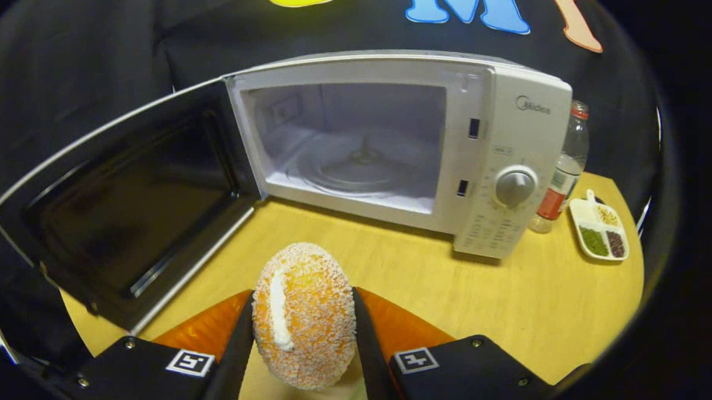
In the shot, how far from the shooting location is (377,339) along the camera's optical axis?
0.092m

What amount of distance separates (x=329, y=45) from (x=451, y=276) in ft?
2.151

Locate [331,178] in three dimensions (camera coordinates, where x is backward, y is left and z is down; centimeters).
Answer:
(-37.5, 3.6, -3.7)

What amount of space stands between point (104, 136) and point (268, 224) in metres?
0.273

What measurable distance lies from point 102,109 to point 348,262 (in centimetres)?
95.7

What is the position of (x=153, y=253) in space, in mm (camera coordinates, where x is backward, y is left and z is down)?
(-214, 229, 76)

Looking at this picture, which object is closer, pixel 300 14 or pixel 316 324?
pixel 316 324

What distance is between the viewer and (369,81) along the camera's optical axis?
205 millimetres

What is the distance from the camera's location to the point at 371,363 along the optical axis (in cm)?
7.9

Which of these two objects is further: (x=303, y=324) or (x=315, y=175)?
(x=315, y=175)

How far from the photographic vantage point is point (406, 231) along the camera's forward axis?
1.136 ft

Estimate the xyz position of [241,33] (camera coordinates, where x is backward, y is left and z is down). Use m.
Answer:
(-0.538, 0.312, -0.576)

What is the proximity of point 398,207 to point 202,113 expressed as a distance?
0.276 metres

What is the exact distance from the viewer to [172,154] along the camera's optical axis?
0.698 feet

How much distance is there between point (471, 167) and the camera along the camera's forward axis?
23.7 centimetres

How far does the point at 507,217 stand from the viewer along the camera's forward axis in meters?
0.236

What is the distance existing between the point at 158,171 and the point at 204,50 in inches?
25.69

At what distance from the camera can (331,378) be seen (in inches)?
4.05

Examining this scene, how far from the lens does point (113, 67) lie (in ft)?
1.347

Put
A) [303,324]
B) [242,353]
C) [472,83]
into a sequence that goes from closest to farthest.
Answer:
[242,353], [303,324], [472,83]

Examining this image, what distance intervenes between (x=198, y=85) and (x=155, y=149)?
98 millimetres

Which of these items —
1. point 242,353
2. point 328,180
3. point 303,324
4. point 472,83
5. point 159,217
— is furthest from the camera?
point 328,180
